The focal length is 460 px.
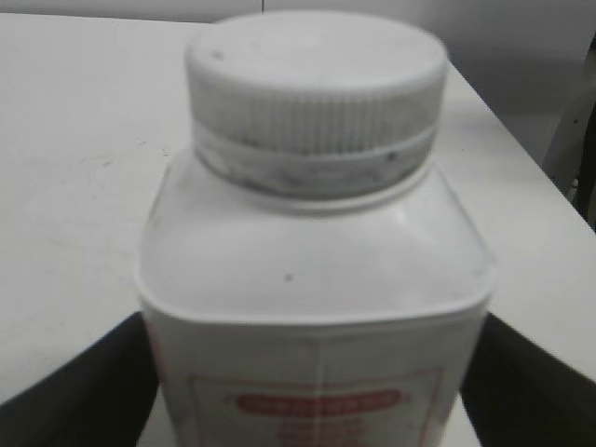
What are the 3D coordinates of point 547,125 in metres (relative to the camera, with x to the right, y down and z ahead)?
(0.321, -0.107, 0.595)

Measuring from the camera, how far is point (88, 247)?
0.708 feet

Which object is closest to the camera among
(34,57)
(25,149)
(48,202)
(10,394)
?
(10,394)

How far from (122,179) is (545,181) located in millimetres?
250

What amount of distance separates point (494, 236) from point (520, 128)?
0.432 m

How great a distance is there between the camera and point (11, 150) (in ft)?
0.933

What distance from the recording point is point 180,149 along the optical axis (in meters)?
0.295

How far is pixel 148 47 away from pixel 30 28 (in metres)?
0.141

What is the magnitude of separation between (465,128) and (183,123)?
202 millimetres

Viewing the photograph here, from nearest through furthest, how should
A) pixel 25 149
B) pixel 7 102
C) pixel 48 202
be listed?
1. pixel 48 202
2. pixel 25 149
3. pixel 7 102

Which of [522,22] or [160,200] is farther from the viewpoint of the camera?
[522,22]

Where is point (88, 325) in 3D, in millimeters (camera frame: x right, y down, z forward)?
(-81, 45, 179)

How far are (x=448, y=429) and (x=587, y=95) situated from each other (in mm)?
993

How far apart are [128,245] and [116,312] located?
1.65 inches

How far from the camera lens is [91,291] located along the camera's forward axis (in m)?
0.193

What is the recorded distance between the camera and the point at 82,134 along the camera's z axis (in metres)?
0.305

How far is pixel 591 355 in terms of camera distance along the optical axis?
17.7 cm

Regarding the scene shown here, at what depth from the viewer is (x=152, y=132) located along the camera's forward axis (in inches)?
12.28

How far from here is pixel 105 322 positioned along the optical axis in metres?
0.181

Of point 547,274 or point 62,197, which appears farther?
point 62,197

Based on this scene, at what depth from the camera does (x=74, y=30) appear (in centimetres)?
48.5

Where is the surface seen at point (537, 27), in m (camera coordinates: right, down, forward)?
(0.274, -0.206, 0.528)

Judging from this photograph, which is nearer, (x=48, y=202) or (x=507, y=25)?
(x=48, y=202)
